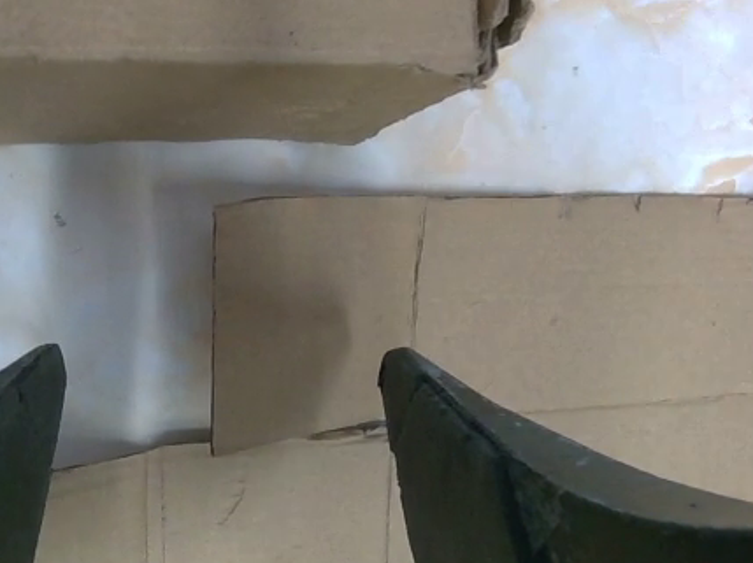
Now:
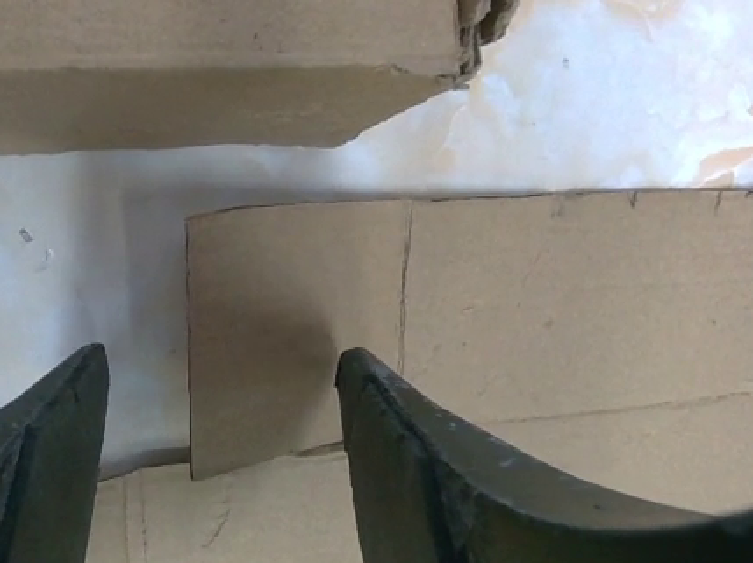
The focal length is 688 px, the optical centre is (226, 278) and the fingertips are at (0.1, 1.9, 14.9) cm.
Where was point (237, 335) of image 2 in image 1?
[259, 321]
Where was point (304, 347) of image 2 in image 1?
[320, 334]
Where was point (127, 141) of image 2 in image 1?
[161, 133]
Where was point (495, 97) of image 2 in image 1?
[508, 101]
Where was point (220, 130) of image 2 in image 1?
[247, 125]
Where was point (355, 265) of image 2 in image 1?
[371, 258]
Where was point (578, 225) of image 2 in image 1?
[584, 226]
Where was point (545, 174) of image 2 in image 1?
[553, 176]
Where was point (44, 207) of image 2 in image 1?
[79, 194]
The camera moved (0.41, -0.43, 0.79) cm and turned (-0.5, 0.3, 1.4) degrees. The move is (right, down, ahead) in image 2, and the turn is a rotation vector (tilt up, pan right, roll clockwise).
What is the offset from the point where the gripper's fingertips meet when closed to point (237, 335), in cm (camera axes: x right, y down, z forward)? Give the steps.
Same point in image 1: (259, 321)
Lens distortion: small
With the camera's turn undone = (259, 321) rotated by (0.5, -0.3, -1.4) degrees = (256, 314)
Disparity in y = 314 - 335 = -21 px
Pixels from centre = 314 - 278 = 36 px
Depth = (focal length · move down - pixels from centre · move ahead) / disparity = (688 · (-0.43) - 36 · 0.79) / (-21) = (-295.84 - 28.44) / (-21) = -324.28 / (-21) = 15.4 cm
Right of the camera = (x - centre x) · depth / focal length = (237 - 226) · 15.4 / 688 = 0.2 cm
Down from the camera = (y - centre y) · depth / focal length = (335 - 278) · 15.4 / 688 = 1.3 cm
From the fingertips = (right, down, depth) - fingertips = (0.2, 1.3, 15.4) - (0.1, 1.9, 14.9) = (0.1, -0.6, 0.5) cm
Between the fingers? maybe
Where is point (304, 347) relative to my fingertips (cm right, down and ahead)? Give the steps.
Same point in image 1: (320, 334)
Lens distortion: small
With the camera's turn undone = (320, 334) rotated by (0.5, -0.3, -1.4) degrees = (318, 326)
Disparity in y = 326 - 347 = -21 px
Pixels from centre = 326 - 278 = 48 px
Depth = (focal length · move down - pixels from centre · move ahead) / disparity = (688 · (-0.43) - 48 · 0.79) / (-21) = (-295.84 - 37.92) / (-21) = -333.76 / (-21) = 15.9 cm
Right of the camera = (x - centre x) · depth / focal length = (304 - 226) · 15.9 / 688 = 1.8 cm
Down from the camera = (y - centre y) · depth / focal length = (347 - 278) · 15.9 / 688 = 1.6 cm
From the fingertips = (right, down, depth) - fingertips = (1.8, 1.6, 15.9) - (0.1, 1.9, 14.9) = (1.7, -0.3, 1.0) cm
Between the fingers? maybe
